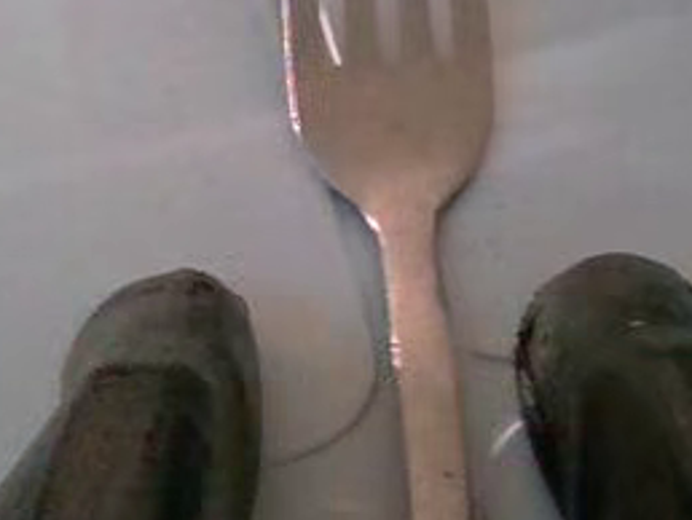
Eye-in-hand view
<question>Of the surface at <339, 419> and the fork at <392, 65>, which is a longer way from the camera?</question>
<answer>fork at <392, 65></answer>
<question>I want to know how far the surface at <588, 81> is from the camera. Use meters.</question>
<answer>0.125</answer>
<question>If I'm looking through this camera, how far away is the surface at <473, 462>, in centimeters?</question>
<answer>10.1</answer>
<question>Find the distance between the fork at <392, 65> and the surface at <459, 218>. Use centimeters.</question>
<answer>2.2</answer>
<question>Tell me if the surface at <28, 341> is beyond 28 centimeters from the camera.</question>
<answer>Nope</answer>
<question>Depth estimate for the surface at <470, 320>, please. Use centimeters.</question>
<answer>11.0</answer>
